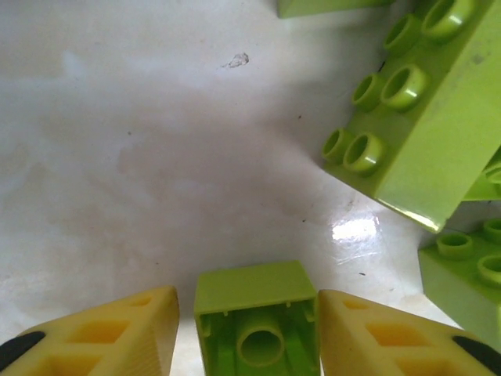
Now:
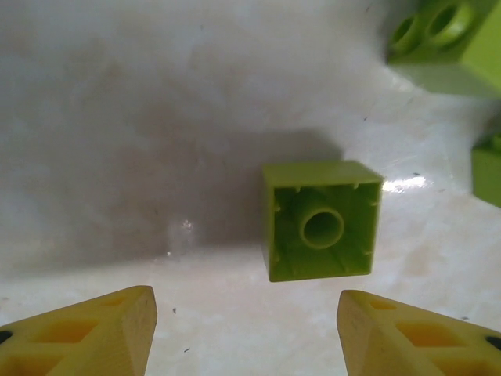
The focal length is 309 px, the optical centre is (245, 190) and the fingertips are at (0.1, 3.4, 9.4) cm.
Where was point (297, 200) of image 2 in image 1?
[233, 316]
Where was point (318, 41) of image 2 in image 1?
[250, 147]
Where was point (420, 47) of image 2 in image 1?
[344, 166]
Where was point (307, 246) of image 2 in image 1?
[246, 363]
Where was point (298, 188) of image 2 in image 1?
[226, 312]
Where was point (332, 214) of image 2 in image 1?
[270, 331]
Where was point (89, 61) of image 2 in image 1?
[14, 162]
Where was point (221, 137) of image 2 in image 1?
[153, 238]
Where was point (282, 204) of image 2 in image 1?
[216, 322]
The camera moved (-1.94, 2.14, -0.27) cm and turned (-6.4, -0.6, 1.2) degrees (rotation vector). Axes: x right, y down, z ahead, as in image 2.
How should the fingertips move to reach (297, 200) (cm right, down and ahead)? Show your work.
Match in image 1: (233, 316)
Lens distortion: small
With the camera's turn undone = (233, 316) rotated by (6.4, 0.6, -1.2) degrees = (239, 277)
Disparity in y = 277 - 200 = 77 px
Pixels from centre = 277 - 190 = 87 px
Depth = (focal length × move down - pixels from centre × move ahead) / disparity = (309 × 2.14 - 87 × (-0.27)) / 77 = (661.26 - (-23.49)) / 77 = 684.75 / 77 = 8.9 cm
Right of the camera = (x - centre x) × depth / focal length = (297 - 245) × 8.9 / 309 = 1.5 cm
Down from the camera = (y - centre y) × depth / focal length = (200 - 190) × 8.9 / 309 = 0.3 cm
From the fingertips = (right, down, depth) - fingertips = (1.5, 0.3, 8.9) - (0.1, 3.4, 9.4) = (1.4, -3.1, -0.5) cm
Between the fingers? no
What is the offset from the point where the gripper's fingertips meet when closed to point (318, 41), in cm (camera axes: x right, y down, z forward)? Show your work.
Match in image 1: (250, 147)
Lens distortion: small
With the camera's turn undone = (250, 147) rotated by (6.4, 0.6, -1.2) degrees = (252, 111)
Disparity in y = 111 - 41 = 70 px
Pixels from centre = 111 - 190 = -79 px
Depth = (focal length × move down - pixels from centre × move ahead) / disparity = (309 × 2.14 - (-79) × (-0.27)) / 70 = (661.26 - 21.33) / 70 = 639.93 / 70 = 9.1 cm
Right of the camera = (x - centre x) × depth / focal length = (318 - 245) × 9.1 / 309 = 2.1 cm
Down from the camera = (y - centre y) × depth / focal length = (41 - 190) × 9.1 / 309 = -4.4 cm
From the fingertips = (right, down, depth) - fingertips = (2.1, -4.4, 9.1) - (0.1, 3.4, 9.4) = (2.0, -7.8, -0.3) cm
Between the fingers? no
